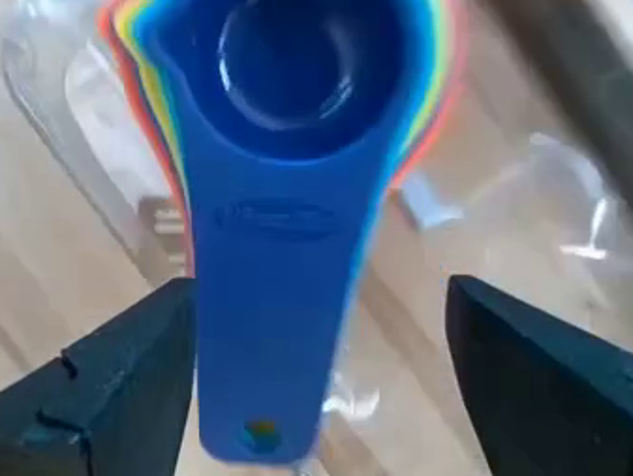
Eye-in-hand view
1. With depth held fixed, what translation aligns the gripper with the measuring cups at (288, 36)?
left: 0.3 in; up: 1.7 in
2. Is the gripper going to be short of the measuring cups at (288, 36) even after moving 4 in in the direction it points?
nope
